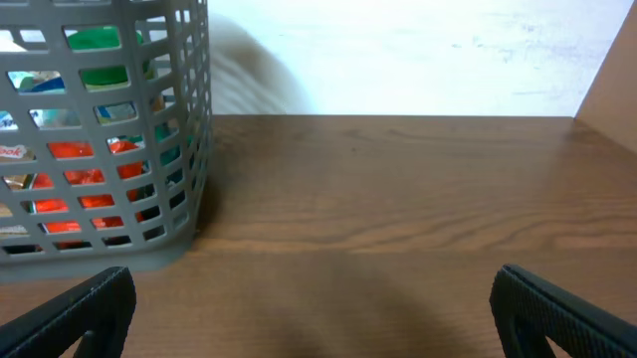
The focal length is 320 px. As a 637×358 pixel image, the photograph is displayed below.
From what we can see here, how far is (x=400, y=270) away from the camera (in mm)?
312

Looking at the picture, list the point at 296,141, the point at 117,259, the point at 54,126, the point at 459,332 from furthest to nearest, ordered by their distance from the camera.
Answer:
the point at 296,141 > the point at 117,259 > the point at 459,332 > the point at 54,126

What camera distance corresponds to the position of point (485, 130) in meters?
0.58

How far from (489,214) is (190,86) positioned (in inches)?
13.94

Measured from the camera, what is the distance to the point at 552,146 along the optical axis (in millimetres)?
532

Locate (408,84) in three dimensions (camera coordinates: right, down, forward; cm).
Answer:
(17.1, -17.2, 59.4)

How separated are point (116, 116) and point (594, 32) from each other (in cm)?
73.4

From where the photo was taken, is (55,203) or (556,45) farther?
(556,45)

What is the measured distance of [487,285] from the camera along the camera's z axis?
0.983 feet

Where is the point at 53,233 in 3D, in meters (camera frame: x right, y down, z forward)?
(-0.204, 0.044, 0.249)

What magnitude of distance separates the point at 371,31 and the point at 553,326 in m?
0.55

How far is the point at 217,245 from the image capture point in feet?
1.10

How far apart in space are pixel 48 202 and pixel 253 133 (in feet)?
1.12

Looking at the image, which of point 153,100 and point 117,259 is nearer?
point 153,100

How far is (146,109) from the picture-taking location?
21.1cm

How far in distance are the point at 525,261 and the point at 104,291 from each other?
365 millimetres

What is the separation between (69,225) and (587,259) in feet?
1.58

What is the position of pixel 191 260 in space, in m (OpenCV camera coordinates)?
(-0.123, 0.082, 0.319)

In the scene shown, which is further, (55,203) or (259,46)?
(259,46)

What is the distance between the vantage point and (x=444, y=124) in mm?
595

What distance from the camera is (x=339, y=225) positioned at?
36.4 cm

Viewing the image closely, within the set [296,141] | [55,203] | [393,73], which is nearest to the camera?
[55,203]

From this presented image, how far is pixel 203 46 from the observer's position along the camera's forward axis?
1.100 feet
